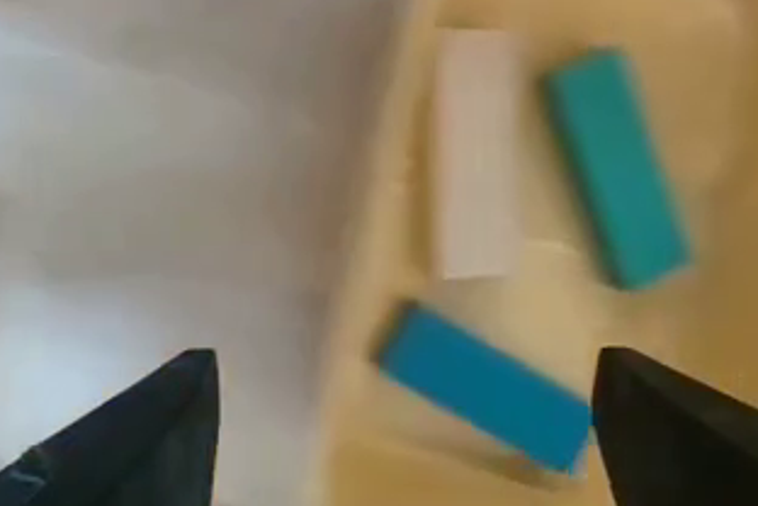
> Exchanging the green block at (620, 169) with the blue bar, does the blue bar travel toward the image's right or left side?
right
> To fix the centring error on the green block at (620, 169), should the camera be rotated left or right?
right
